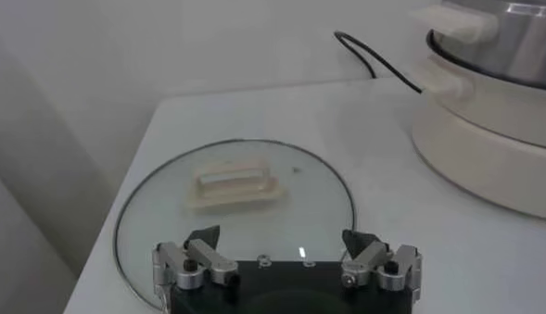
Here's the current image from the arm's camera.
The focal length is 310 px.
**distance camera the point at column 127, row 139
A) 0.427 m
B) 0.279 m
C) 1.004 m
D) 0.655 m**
D

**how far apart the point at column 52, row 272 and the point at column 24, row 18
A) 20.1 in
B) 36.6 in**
A

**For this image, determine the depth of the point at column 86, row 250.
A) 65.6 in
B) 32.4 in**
B

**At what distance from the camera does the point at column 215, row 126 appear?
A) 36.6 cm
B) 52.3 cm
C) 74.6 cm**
B

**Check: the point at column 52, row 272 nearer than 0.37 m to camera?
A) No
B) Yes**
A

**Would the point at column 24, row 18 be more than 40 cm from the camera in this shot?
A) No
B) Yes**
B

